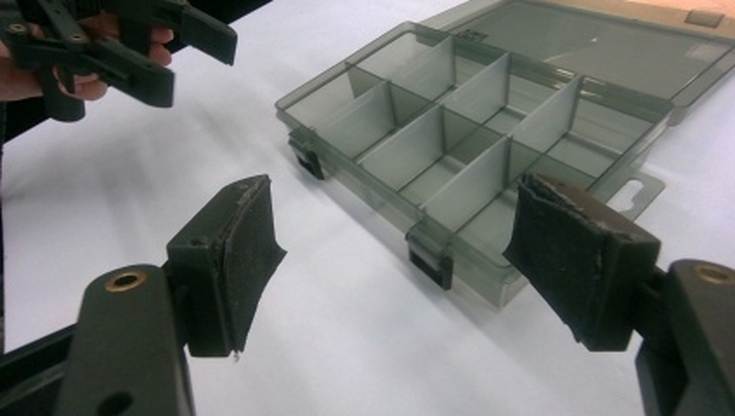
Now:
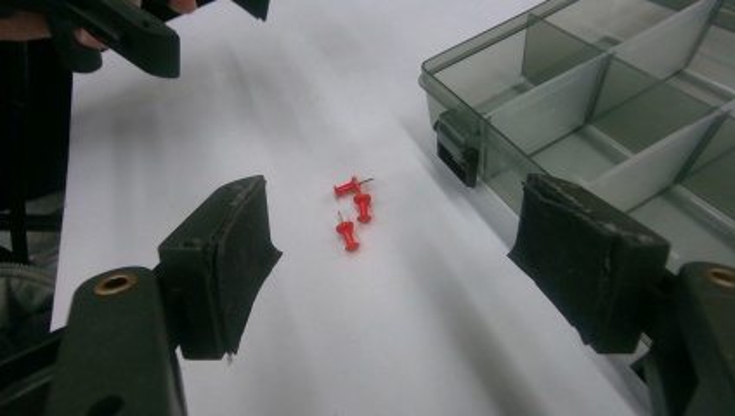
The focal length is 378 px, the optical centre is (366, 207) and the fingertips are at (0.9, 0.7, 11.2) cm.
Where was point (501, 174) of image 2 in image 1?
[340, 171]
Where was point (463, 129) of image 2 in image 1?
[302, 139]
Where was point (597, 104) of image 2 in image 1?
[398, 113]
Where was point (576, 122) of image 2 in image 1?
[389, 125]
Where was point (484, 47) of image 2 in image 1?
[319, 87]
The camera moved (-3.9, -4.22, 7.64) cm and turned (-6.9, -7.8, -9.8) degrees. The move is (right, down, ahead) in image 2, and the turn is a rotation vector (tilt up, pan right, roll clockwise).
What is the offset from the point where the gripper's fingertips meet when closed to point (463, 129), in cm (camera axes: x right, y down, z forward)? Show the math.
Same point in image 1: (302, 139)
Lens distortion: small
With the camera's turn undone = (302, 139) rotated by (6.9, 7.8, 9.8) degrees = (369, 86)
Disparity in x = 369 - 463 = -94 px
Pixels from centre = 369 - 366 = 3 px
Depth = (focal length * move right - pixels from centre * move ahead) / disparity = (378 * (-3.9) - 3 * 7.64) / (-94) = (-1474.2 - 22.92) / (-94) = -1497.12 / (-94) = 15.9 cm
Right of the camera = (x - centre x) * depth / focal length = (463 - 366) * 15.9 / 378 = 4.1 cm
Down from the camera = (y - centre y) * depth / focal length = (129 - 207) * 15.9 / 378 = -3.3 cm
Offset = (right, down, depth) - fingertips = (4.1, -3.3, 15.9) - (0.9, 0.7, 11.2) = (3.2, -4.0, 4.7) cm
Between the fingers? no
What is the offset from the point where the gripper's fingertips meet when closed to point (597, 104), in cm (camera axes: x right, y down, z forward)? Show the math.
Same point in image 1: (398, 113)
Lens distortion: small
With the camera's turn undone = (398, 113) rotated by (6.9, 7.8, 9.8) degrees = (474, 72)
Disparity in x = 474 - 597 = -123 px
Pixels from centre = 474 - 366 = 108 px
Depth = (focal length * move right - pixels from centre * move ahead) / disparity = (378 * (-3.9) - 108 * 7.64) / (-123) = (-1474.2 - 825.12) / (-123) = -2299.32 / (-123) = 18.7 cm
Right of the camera = (x - centre x) * depth / focal length = (597 - 366) * 18.7 / 378 = 11.4 cm
Down from the camera = (y - centre y) * depth / focal length = (104 - 207) * 18.7 / 378 = -5.1 cm
Offset = (right, down, depth) - fingertips = (11.4, -5.1, 18.7) - (0.9, 0.7, 11.2) = (10.5, -5.8, 7.5) cm
Between the fingers? no
